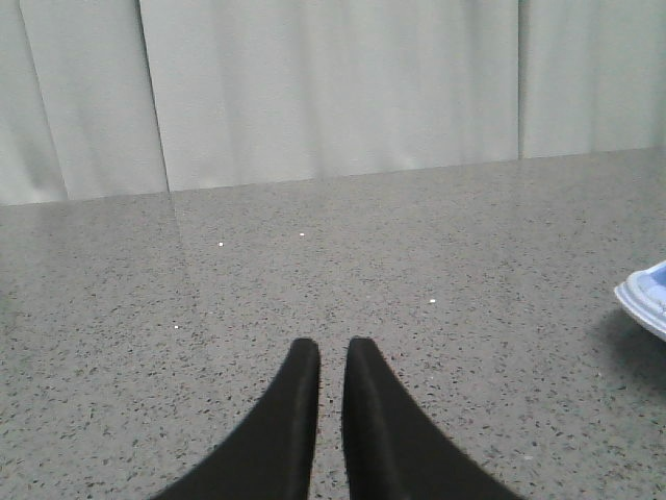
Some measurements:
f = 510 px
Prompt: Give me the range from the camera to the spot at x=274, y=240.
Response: Approx. 17.8 inches

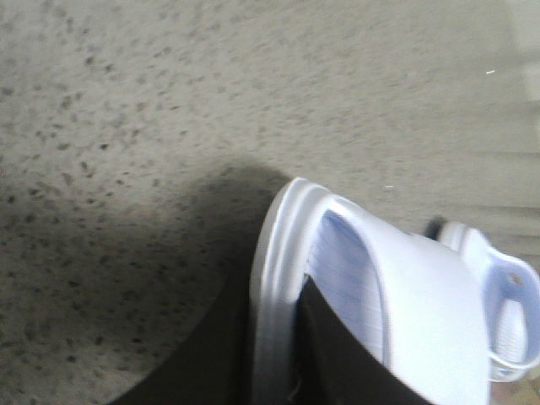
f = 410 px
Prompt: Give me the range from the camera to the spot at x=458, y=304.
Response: Approx. 6.6 inches

